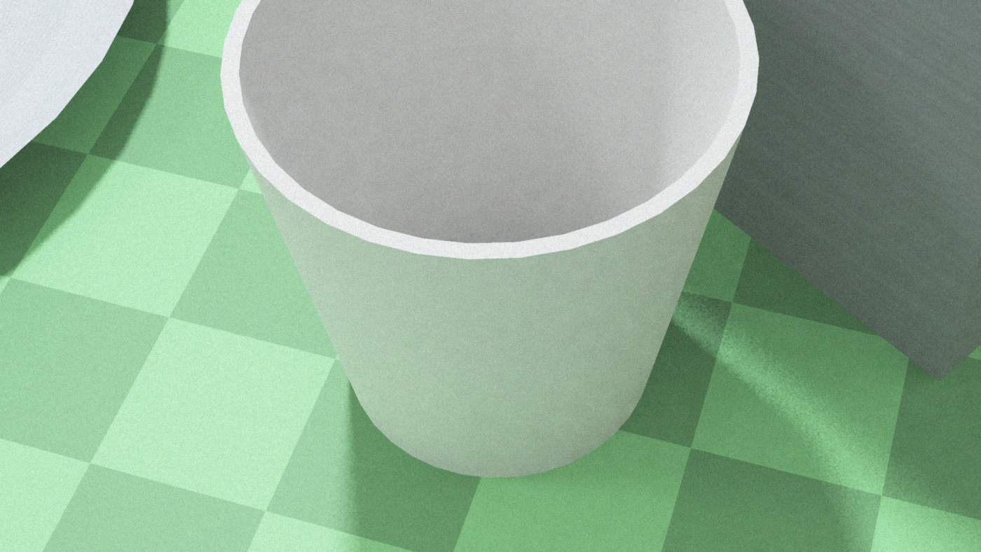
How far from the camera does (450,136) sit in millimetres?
334

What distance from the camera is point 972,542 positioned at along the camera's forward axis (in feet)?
1.012

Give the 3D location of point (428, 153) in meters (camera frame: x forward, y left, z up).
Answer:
(0.335, 0.013, 0.025)

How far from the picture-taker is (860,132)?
307 millimetres

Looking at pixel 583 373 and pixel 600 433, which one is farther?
pixel 600 433

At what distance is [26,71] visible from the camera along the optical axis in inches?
14.65

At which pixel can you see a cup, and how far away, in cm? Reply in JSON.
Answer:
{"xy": [492, 169], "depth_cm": 34.1}

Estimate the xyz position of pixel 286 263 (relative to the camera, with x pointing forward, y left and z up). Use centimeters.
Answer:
(35.4, 4.4, 0.3)

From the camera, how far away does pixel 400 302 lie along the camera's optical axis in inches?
10.34

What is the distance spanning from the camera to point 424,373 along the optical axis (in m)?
0.284

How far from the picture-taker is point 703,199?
0.263 metres

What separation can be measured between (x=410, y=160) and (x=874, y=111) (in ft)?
0.303

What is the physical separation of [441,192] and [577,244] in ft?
0.327

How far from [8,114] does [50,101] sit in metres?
0.010

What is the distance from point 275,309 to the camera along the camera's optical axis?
0.346 meters

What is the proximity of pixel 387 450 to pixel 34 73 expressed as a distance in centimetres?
12.3

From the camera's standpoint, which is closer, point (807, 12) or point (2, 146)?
point (807, 12)
